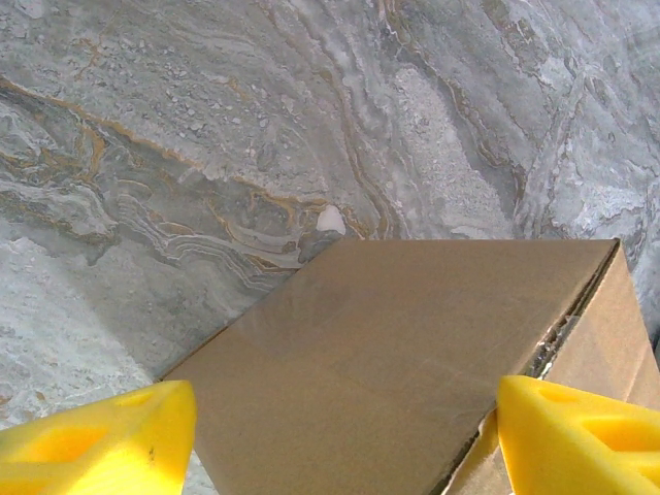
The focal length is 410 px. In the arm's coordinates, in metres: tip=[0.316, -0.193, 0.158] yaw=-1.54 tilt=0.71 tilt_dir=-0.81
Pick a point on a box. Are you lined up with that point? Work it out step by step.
Box: at (352, 384)
Spot straight below the gripper: (196, 315)
Error right in the picture ≈ 0.017 m
Error up in the picture ≈ -0.006 m
Picture right, in the arm's axes = (cos(yaw), sin(yaw)) = (cos(-1.54), sin(-1.54)) = (0.031, -1.000)
Picture up, in the arm's axes = (-sin(yaw), cos(yaw)) = (1.000, 0.031)
Move = error right × picture right + error up × picture up = 0.017 × (0.031, -1.000) + (-0.006) × (1.000, 0.031) = (-0.005, -0.017) m
Target = tip + move = (0.316, -0.193) + (-0.005, -0.017) = (0.311, -0.210) m
Length of the move = √((-0.005)² + (-0.017)²) = 0.018 m
Lined up (within 0.02 m)? 0.018 < 0.02, so yes
